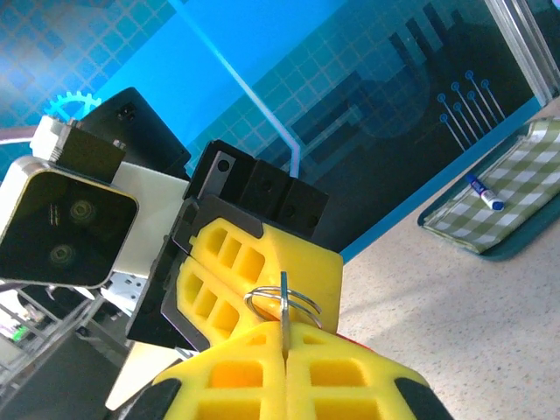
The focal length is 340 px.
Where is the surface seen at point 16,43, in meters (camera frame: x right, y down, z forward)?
(-0.491, -0.315, 0.629)

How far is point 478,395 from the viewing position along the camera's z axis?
366mm

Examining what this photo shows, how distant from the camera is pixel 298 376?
64 mm

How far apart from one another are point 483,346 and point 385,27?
601mm

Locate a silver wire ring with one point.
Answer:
(262, 299)

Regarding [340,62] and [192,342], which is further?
[340,62]

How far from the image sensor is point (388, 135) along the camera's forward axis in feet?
2.452

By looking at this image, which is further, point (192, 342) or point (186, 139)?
point (186, 139)

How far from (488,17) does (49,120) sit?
0.843 m

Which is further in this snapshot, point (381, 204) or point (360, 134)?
point (381, 204)

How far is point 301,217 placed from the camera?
0.177 metres

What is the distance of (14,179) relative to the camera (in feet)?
0.391

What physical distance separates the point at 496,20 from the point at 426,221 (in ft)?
1.470

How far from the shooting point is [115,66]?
25.79 inches

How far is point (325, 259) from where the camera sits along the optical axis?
12.0 centimetres

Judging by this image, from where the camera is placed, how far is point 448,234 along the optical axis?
0.565 metres

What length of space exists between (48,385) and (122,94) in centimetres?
350.2

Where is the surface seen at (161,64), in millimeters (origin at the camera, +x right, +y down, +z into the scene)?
(-233, -290, 661)
